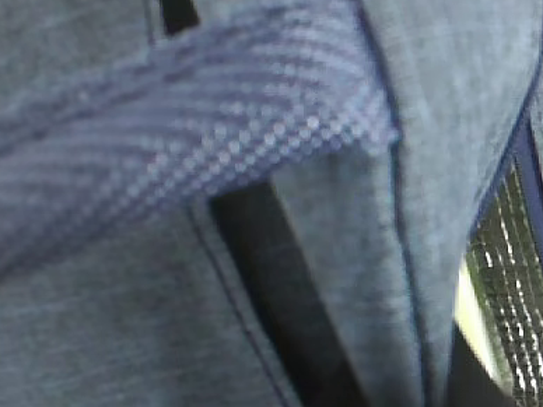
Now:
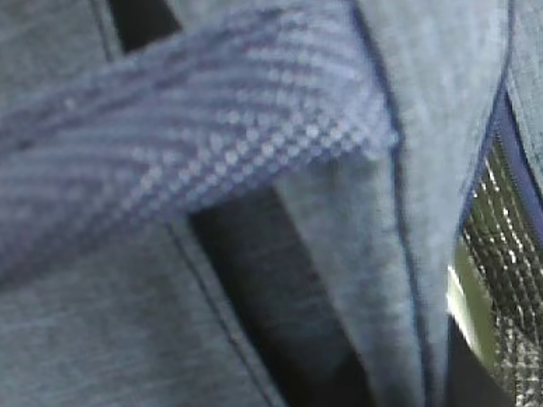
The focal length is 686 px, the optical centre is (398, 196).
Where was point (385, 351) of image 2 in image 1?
moved
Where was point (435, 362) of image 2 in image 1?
on the gripper
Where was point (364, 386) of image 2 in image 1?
on the gripper
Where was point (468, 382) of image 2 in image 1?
on the gripper
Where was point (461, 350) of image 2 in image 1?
on the gripper
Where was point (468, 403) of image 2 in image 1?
on the gripper
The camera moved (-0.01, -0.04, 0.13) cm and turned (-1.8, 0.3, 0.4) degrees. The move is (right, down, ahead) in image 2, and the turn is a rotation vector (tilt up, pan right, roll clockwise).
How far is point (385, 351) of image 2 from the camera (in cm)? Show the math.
Same point in image 1: it moved, so can't triangulate
Estimated depth ≈ 9.3 cm
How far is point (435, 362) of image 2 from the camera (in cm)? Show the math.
Same point in image 1: it moves with the camera, so can't triangulate
Estimated depth ≈ 9.5 cm
